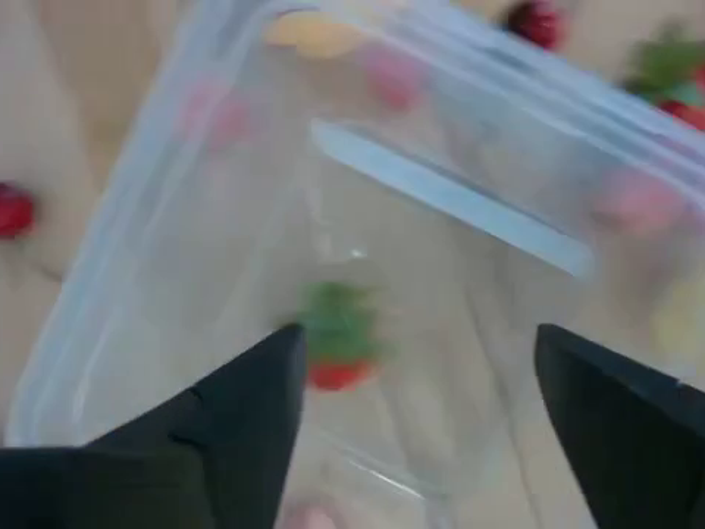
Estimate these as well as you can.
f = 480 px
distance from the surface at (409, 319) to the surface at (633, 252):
9.2 cm
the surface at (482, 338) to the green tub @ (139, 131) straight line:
not in the image
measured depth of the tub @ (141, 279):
20.5 cm
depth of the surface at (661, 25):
17.3 cm
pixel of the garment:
not in frame
